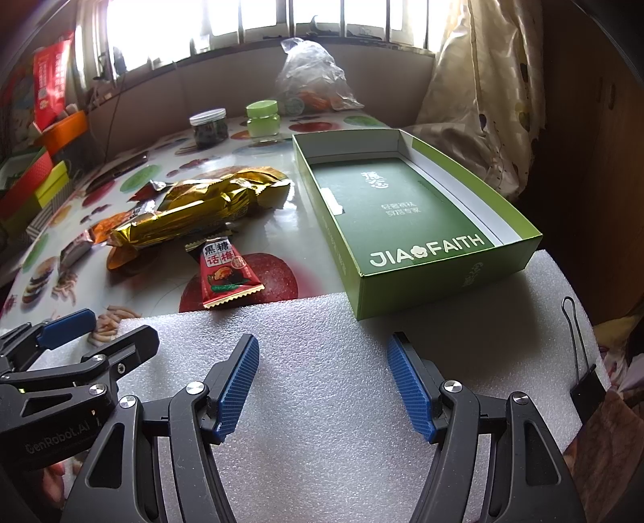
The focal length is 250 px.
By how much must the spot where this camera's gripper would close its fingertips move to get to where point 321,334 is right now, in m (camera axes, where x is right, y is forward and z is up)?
(-0.001, 0.001, 0.004)

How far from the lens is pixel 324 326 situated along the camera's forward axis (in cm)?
13.3

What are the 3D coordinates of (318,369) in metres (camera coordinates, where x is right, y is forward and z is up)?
(-0.001, 0.117, -0.048)

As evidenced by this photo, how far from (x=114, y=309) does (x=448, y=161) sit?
1.103ft

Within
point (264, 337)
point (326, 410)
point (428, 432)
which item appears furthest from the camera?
point (264, 337)

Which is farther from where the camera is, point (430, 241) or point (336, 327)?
point (430, 241)

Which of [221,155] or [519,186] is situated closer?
[221,155]

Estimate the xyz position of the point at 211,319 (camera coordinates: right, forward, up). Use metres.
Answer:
(-0.066, 0.138, -0.027)

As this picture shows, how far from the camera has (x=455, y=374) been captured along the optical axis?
109 mm

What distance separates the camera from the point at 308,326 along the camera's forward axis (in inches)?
5.24

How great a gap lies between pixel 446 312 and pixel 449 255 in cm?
4.8

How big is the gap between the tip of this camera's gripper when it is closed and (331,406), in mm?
36

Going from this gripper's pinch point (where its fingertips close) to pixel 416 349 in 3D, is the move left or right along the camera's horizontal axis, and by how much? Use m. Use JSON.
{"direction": "right", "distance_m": 0.050}

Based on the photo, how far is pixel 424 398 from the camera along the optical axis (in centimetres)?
6.9

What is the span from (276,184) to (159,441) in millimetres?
224

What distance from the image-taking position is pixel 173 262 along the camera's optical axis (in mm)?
177

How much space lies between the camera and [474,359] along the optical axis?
113 millimetres

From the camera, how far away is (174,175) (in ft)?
0.975

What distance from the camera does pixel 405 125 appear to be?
65.5 centimetres

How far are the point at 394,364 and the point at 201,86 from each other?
0.759m

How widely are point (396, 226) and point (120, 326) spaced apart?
0.739 feet

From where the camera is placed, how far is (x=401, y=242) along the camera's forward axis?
173 millimetres

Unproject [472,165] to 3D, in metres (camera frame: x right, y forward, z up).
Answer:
(0.393, 0.510, 0.282)

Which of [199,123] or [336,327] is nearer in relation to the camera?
[336,327]

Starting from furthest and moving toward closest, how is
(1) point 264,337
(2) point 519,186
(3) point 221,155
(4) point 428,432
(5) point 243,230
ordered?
(2) point 519,186 → (3) point 221,155 → (5) point 243,230 → (1) point 264,337 → (4) point 428,432

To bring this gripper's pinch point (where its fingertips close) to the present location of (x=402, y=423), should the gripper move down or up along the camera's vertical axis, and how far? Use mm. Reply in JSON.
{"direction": "down", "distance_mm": 33}

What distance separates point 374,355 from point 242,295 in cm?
8.4
